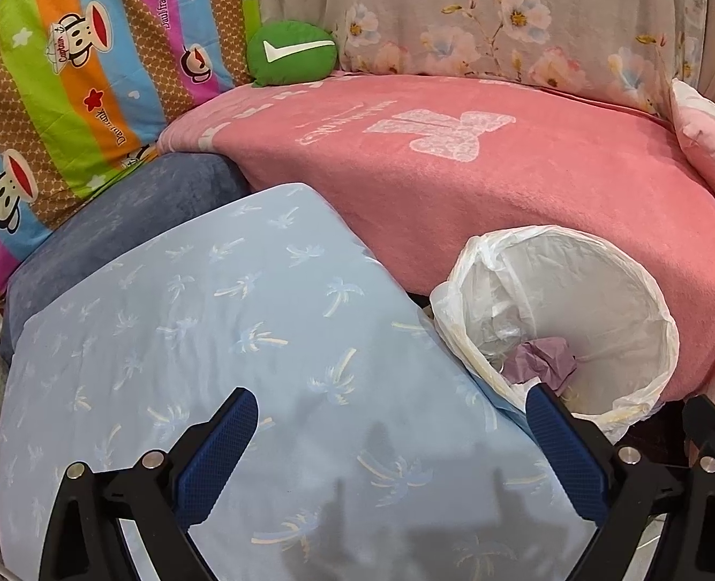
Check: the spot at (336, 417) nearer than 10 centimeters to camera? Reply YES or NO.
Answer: NO
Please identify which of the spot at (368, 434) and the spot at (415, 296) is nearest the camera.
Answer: the spot at (368, 434)
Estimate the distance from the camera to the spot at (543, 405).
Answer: 9.0 centimeters
